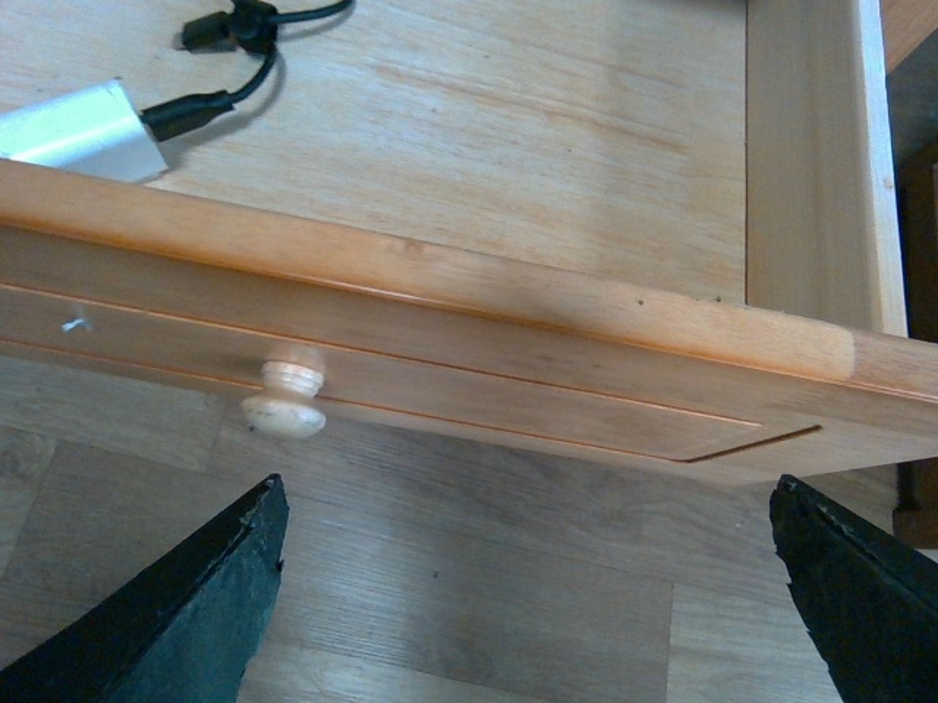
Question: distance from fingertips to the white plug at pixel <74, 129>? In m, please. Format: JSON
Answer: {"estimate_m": 0.198}

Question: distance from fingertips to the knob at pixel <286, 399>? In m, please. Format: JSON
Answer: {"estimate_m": 0.090}

